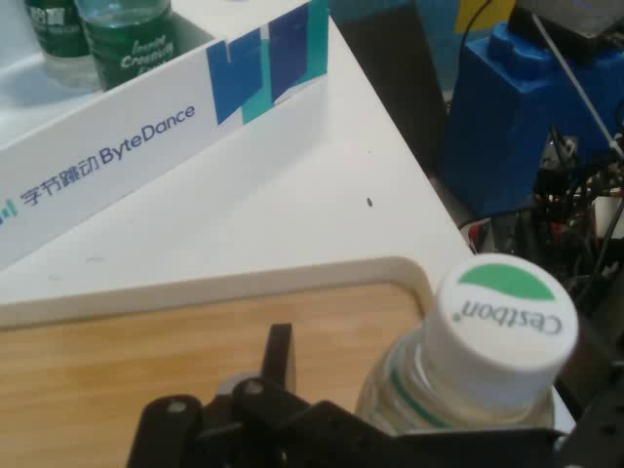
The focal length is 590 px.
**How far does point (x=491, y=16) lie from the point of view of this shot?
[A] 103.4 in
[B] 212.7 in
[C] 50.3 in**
C

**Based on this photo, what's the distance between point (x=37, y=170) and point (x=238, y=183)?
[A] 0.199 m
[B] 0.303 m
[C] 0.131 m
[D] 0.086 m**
C

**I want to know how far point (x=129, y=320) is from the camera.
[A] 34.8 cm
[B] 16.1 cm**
A

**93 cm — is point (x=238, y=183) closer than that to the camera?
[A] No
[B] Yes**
B

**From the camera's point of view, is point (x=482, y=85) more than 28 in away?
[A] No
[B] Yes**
B

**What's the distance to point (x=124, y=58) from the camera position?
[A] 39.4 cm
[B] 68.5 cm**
A

